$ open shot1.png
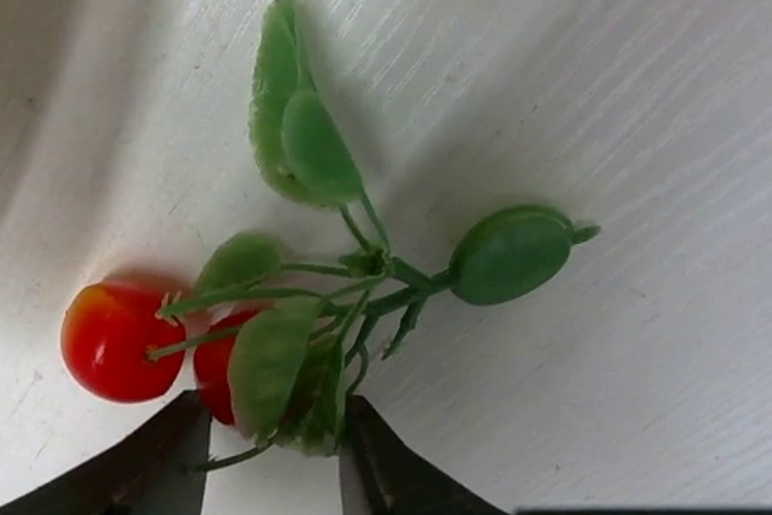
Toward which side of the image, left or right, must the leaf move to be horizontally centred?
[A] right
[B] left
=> A
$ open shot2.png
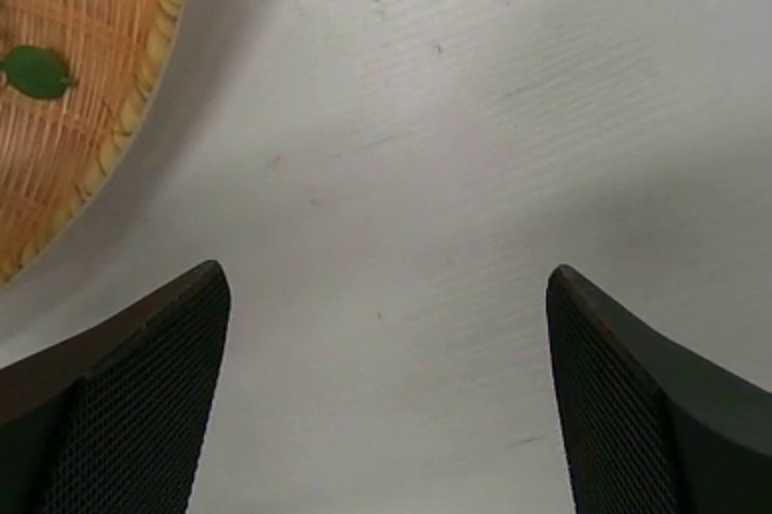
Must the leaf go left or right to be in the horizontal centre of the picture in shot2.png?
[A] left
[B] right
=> B
